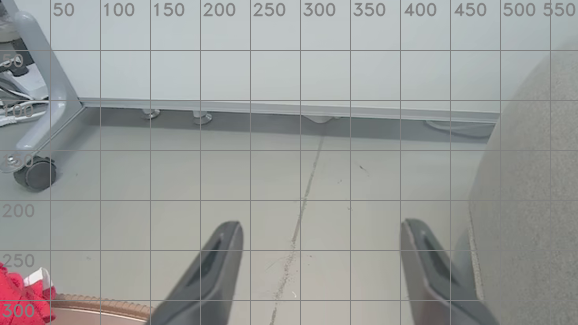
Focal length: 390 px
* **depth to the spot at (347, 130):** 28 inches
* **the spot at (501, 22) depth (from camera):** 21 inches
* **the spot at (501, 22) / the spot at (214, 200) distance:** 20 inches
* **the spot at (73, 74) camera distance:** 28 inches
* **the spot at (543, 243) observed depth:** 9 inches
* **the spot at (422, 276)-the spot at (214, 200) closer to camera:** The spot at (422, 276)
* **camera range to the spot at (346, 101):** 26 inches
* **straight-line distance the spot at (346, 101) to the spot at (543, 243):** 18 inches
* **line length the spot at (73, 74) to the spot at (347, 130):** 20 inches
